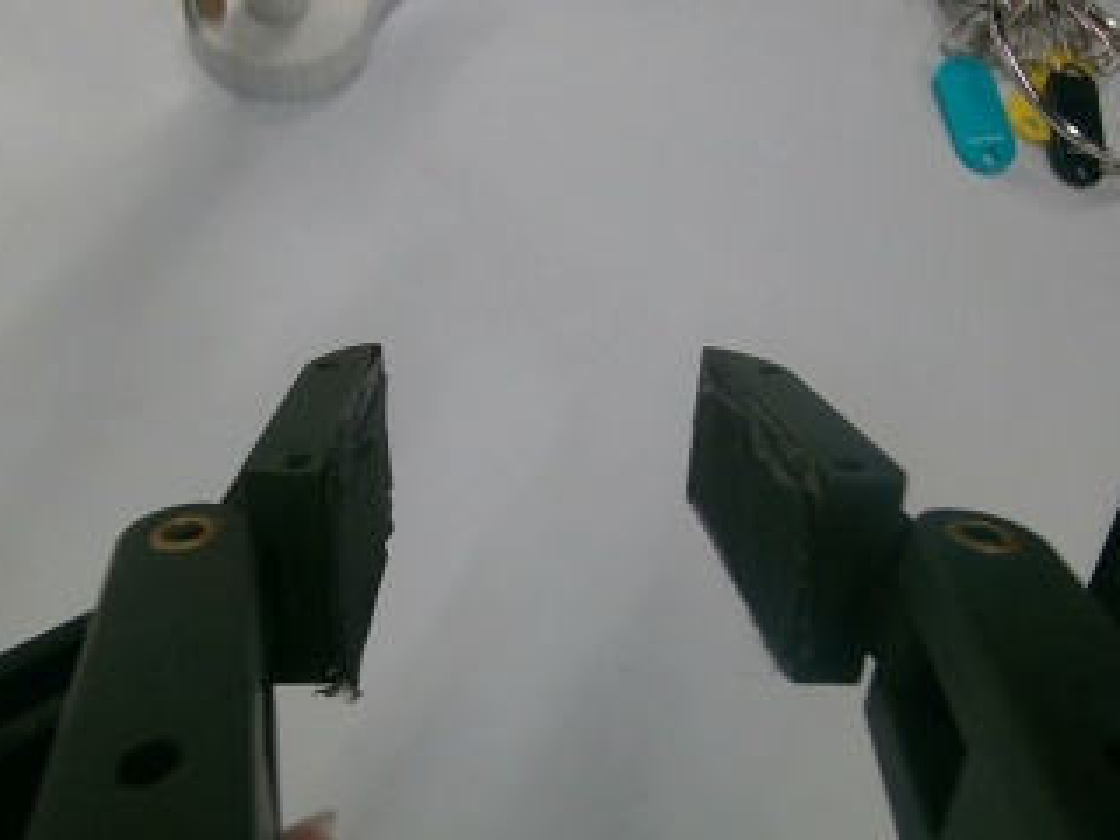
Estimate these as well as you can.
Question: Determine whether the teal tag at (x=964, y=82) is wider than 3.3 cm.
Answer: No

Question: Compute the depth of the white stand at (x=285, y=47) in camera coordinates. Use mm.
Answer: 234

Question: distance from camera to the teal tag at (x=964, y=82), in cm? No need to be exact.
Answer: 28

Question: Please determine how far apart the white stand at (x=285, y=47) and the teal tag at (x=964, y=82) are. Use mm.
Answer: 242

